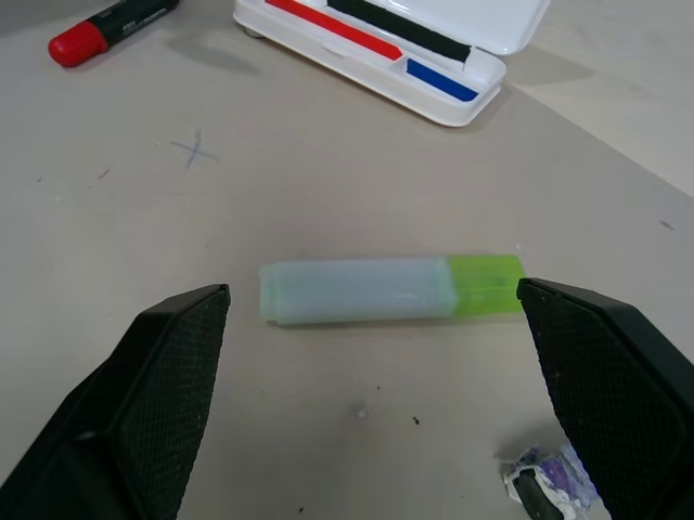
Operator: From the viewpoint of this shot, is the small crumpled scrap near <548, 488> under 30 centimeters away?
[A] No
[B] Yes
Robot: [B] Yes
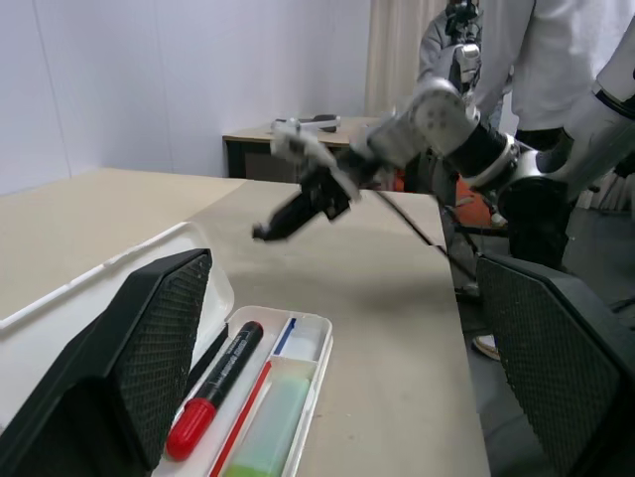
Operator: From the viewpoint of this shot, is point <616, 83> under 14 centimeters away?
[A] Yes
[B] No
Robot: [B] No
